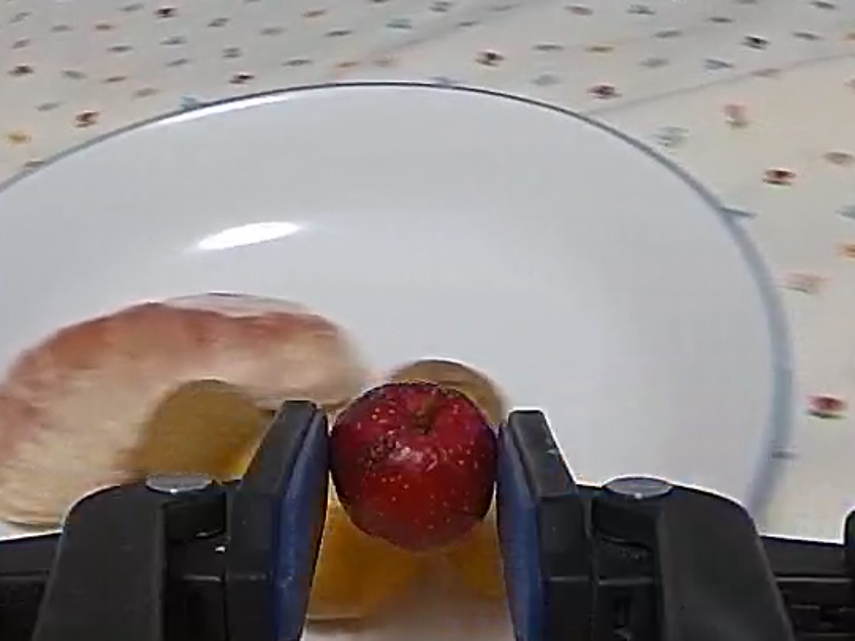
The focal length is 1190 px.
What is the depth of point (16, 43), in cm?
44.9
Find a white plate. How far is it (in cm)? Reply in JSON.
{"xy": [513, 238], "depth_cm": 27.9}
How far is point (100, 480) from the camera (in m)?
0.236
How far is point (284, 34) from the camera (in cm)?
44.0
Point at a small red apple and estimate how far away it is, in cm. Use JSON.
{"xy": [407, 445], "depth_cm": 13.0}
